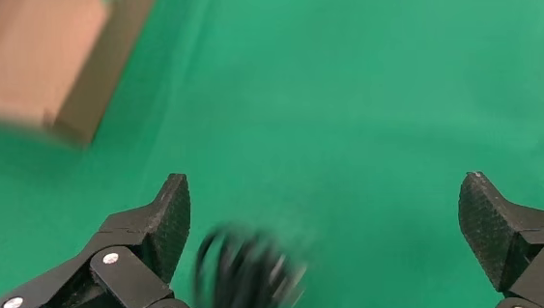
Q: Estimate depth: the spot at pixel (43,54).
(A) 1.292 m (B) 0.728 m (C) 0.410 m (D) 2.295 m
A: (C)
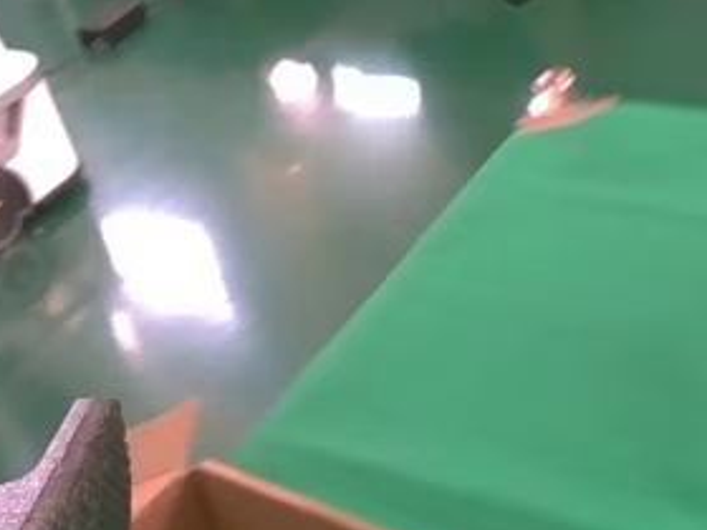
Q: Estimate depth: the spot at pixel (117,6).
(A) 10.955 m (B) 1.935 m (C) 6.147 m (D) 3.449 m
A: (D)
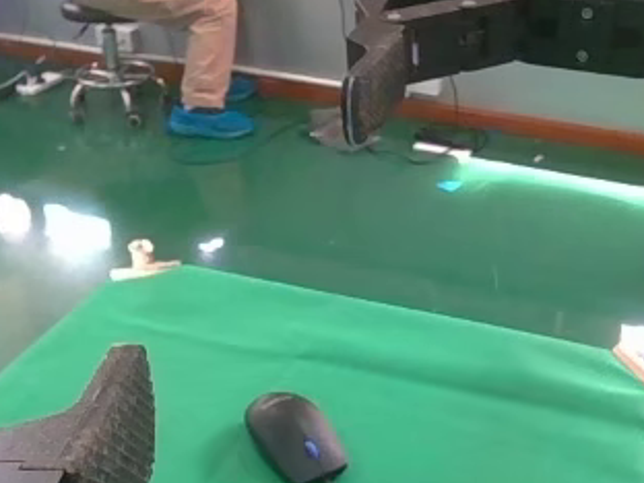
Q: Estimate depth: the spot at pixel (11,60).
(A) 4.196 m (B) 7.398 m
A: (A)
